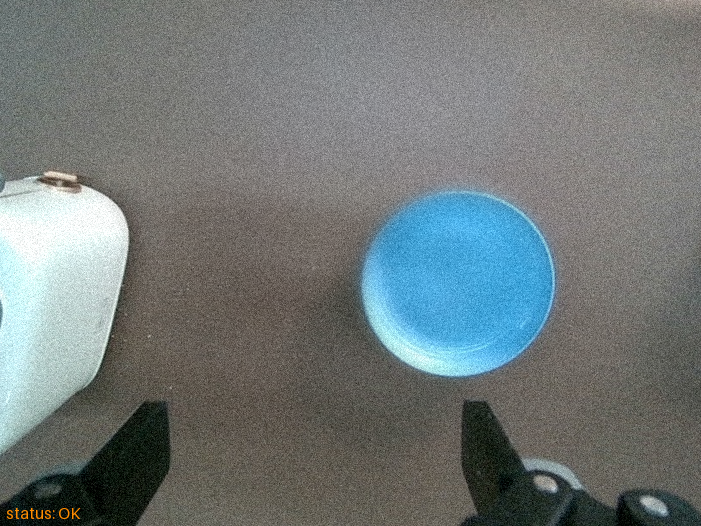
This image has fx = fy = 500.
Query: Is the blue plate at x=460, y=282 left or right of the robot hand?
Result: right
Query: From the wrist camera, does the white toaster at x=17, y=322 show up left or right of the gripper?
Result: left
